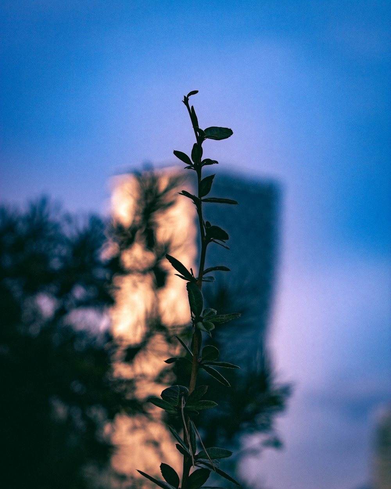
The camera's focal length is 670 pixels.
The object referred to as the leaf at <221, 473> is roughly 3.3 cm long.
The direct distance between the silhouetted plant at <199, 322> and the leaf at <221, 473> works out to 11.1 cm.
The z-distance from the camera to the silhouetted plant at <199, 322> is 51.3 cm.
